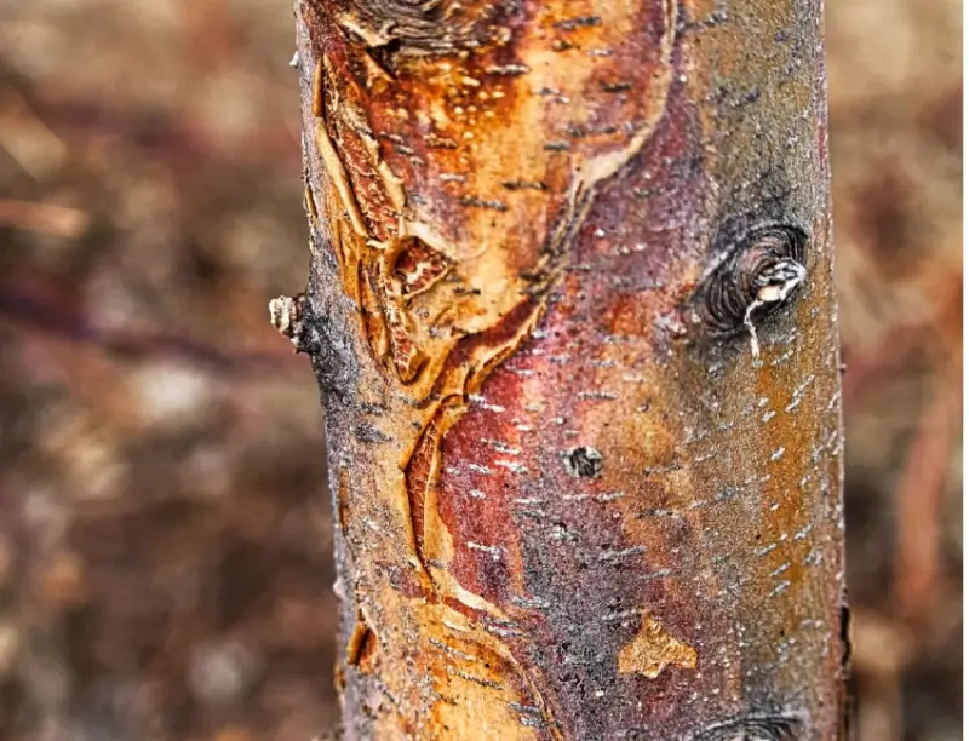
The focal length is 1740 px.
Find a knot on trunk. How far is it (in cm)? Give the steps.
Position in the image: (754, 279)
Edge pixels: (705, 323), (803, 233)
Size in the image = √((803 − 705)² + (323 − 233)²) = 133 px
Actual size ≈ 2.5 cm
Depth = focal length × actual size / size in the image = 1740 × 2.5 / 133 = 32.7 cm
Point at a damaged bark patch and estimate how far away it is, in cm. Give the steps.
Position in the image: (654, 652)
Edge pixels: (619, 653), (695, 649)
Size in the image = √((695 − 619)² + (653 − 649)²) = 76 px
Actual size ≈ 1.6 cm
Depth = focal length × actual size / size in the image = 1740 × 1.6 / 76 = 36.6 cm
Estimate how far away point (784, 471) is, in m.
0.353
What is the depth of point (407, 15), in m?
0.304
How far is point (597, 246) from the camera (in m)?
0.317
